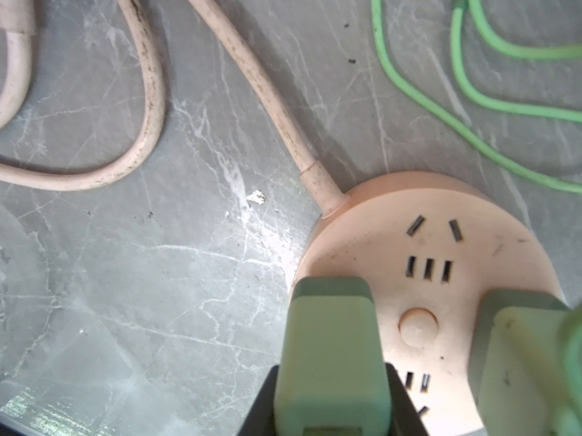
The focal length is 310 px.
(1) How much is the width of the raised round button, in inches? Digits only.
Solution: 0.5
(2) What's the distance from my viewpoint to the green plug, in inches? Digits only.
Solution: 3.4
(3) Ranking the round power strip and the grey marble-look table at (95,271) by distance from the camera, which comes out farther?
Solution: grey marble-look table
